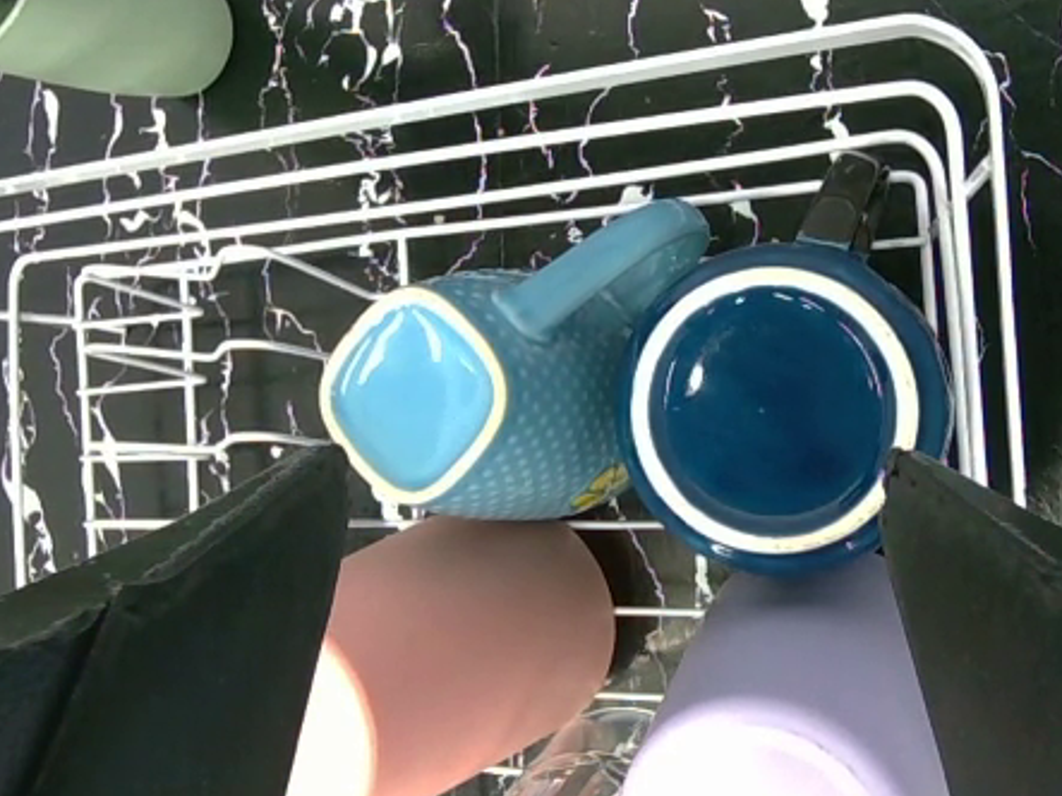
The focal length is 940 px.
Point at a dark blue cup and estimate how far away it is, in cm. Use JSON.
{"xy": [782, 365], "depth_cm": 23.0}
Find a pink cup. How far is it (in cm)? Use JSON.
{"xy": [468, 643], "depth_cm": 25.2}
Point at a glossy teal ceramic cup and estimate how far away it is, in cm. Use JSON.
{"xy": [468, 389], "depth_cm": 23.3}
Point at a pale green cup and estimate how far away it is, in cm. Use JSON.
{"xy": [99, 20], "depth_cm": 34.4}
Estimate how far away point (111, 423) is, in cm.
43.9
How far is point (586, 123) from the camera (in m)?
0.357
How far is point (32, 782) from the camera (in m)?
0.071
